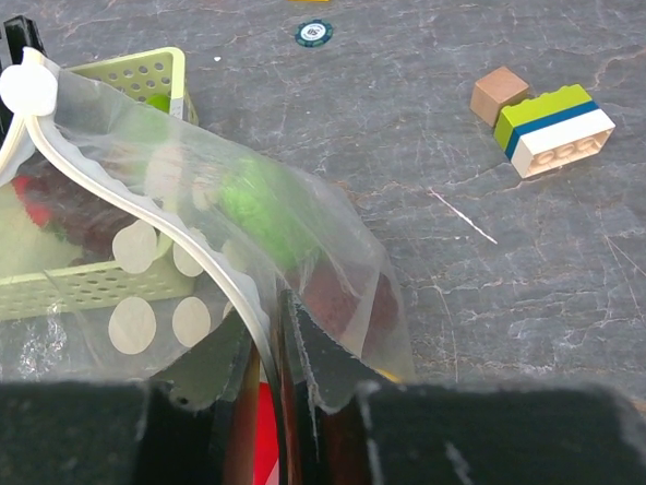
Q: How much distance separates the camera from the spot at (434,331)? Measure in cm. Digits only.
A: 34.1
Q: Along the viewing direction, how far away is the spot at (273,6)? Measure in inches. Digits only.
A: 21.0
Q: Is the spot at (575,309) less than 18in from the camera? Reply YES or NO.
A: YES
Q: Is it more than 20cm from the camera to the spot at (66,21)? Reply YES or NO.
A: YES
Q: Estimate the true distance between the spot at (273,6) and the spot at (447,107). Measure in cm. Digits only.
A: 24.5
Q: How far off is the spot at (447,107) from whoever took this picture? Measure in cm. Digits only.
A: 43.4
